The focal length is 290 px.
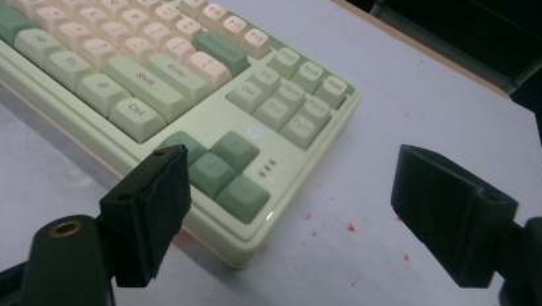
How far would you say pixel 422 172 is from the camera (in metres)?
0.09

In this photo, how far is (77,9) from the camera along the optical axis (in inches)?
6.94

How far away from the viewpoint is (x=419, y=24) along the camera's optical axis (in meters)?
1.46

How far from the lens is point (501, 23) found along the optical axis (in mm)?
1294

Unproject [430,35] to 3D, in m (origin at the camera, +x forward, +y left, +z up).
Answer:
(1.460, -0.807, 0.599)

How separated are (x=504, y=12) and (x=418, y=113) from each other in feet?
4.73

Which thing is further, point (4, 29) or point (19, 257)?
point (4, 29)

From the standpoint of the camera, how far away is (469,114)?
12.52 inches

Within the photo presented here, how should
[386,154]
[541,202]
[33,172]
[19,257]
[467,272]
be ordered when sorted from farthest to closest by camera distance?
1. [541,202]
2. [386,154]
3. [33,172]
4. [19,257]
5. [467,272]

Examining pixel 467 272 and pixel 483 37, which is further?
pixel 483 37

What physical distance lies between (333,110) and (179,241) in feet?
0.40

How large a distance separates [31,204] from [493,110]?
1.436ft

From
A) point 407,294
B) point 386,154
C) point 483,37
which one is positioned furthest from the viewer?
point 483,37

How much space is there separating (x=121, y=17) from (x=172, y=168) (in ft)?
0.50

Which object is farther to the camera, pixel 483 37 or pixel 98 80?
pixel 483 37

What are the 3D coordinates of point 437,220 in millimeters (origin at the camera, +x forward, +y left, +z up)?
(80, -46, -19)

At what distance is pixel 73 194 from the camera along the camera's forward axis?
13.6cm

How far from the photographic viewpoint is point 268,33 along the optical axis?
0.739ft

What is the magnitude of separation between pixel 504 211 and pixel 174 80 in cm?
15.5

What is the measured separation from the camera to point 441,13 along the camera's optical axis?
138.5 cm

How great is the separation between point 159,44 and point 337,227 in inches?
6.21

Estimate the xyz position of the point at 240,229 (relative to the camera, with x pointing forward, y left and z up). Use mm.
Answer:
(127, 13, -34)

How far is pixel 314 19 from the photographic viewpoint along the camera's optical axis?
1.146 feet
